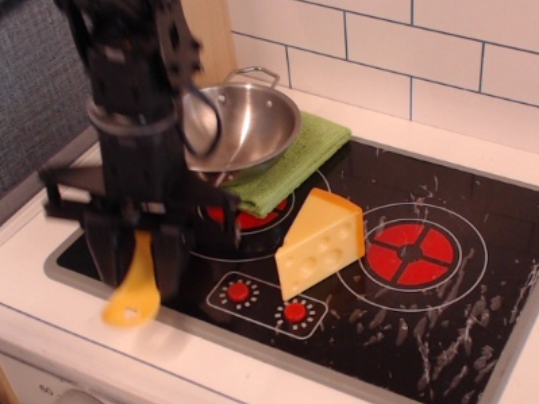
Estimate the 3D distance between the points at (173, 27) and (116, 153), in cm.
7.1
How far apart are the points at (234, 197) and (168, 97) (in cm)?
6.0
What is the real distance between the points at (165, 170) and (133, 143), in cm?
2.5
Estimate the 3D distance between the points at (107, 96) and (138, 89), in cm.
1.7
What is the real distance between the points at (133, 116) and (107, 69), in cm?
2.4
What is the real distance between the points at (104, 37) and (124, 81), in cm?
2.3
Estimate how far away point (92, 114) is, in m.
0.38
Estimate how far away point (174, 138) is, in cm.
42.1
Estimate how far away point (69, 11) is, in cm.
35.2
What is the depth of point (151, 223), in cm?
43.2
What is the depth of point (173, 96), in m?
0.38
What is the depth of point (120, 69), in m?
0.36
